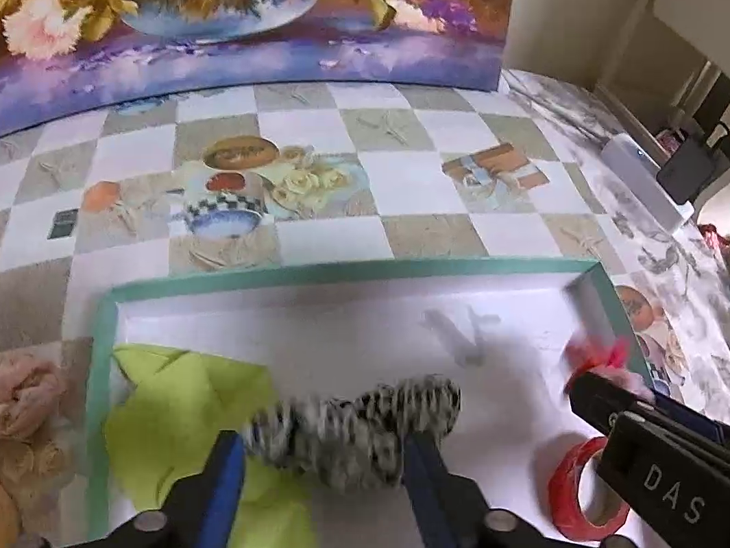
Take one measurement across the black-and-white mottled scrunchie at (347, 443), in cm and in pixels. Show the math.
True span ≈ 8.3 cm
Edge pixels: (256, 457), (454, 424)
Span in the image = √((454 − 256)² + (457 − 424)²) = 201 px
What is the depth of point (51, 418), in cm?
18.6
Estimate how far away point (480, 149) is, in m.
0.310
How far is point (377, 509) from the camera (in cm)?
18.0
